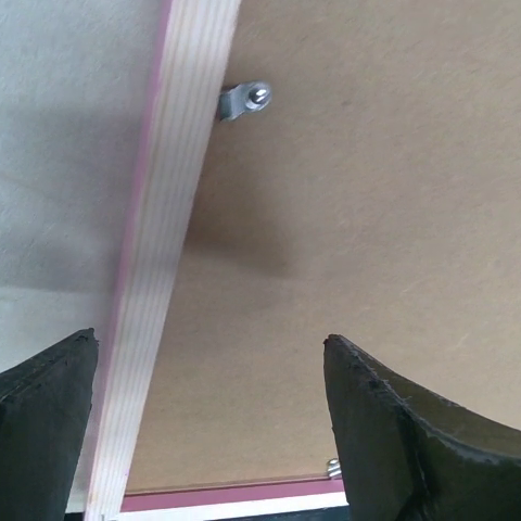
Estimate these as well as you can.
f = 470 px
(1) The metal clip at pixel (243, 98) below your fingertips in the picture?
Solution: No.
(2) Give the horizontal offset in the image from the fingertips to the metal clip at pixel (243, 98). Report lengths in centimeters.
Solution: It's 1.3cm right.
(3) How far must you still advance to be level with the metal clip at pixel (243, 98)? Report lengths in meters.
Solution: Roughly 0.047m ahead of the tips.
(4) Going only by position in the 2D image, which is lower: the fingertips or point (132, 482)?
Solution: In the 2D image, point (132, 482) appears lower than the fingertips.
